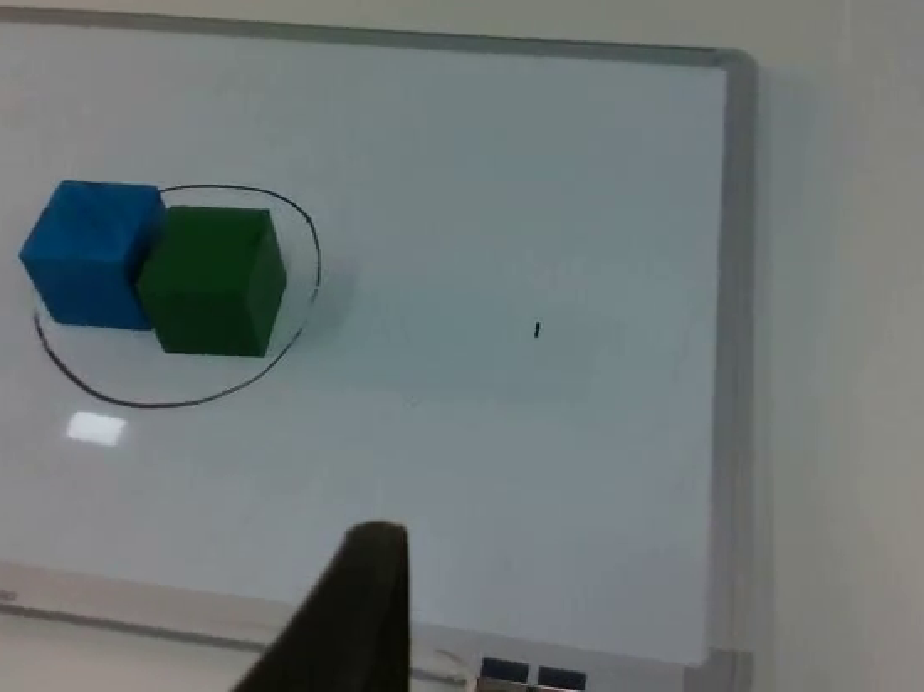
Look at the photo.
Let me check the distance from the green cube at x=212, y=276 to the whiteboard at x=496, y=188. Use mm. Return JSON. -> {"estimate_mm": 172}
How wide do my fingers need to spread to hold the green cube at x=212, y=276? Use mm. Return JSON. -> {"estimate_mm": 71}
Looking at the blue cube at x=89, y=242, how wide is it? Use mm. Return JSON. -> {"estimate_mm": 54}
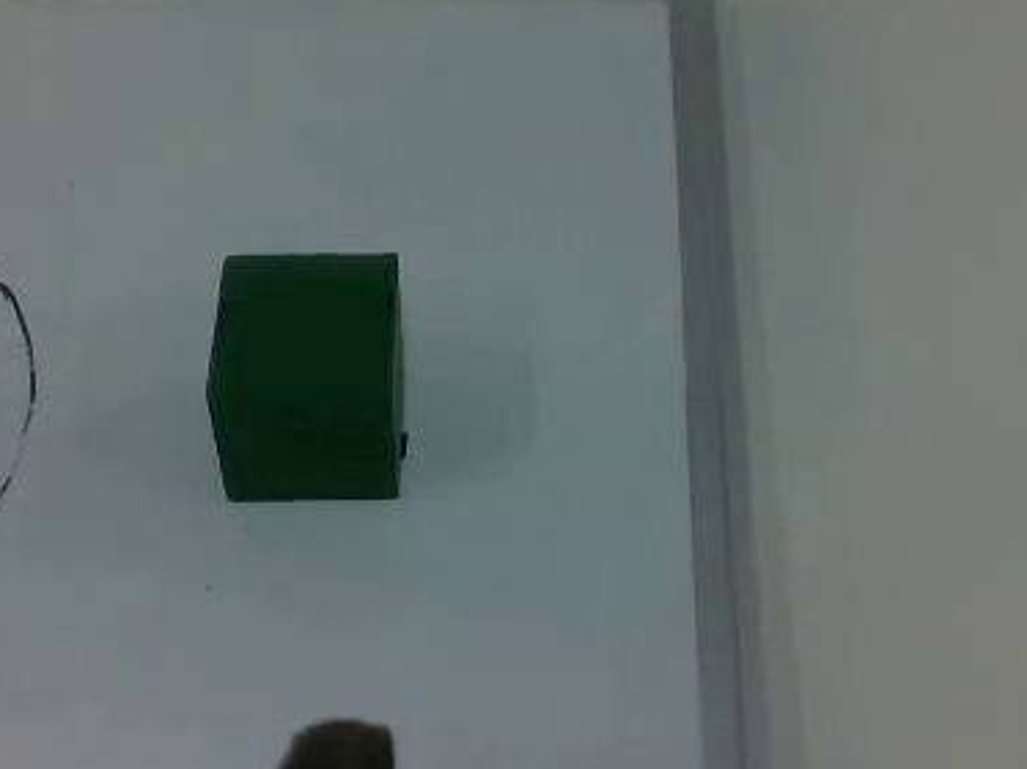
Let me check the distance from the green cube at x=308, y=325 to the whiteboard at x=15, y=753. Use mm. Return JSON. -> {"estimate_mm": 133}
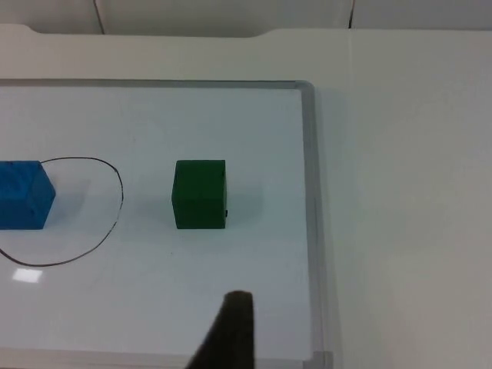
Let me check the distance from the green cube at x=198, y=187 to the whiteboard at x=144, y=295. Use mm. Return JSON. -> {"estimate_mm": 110}
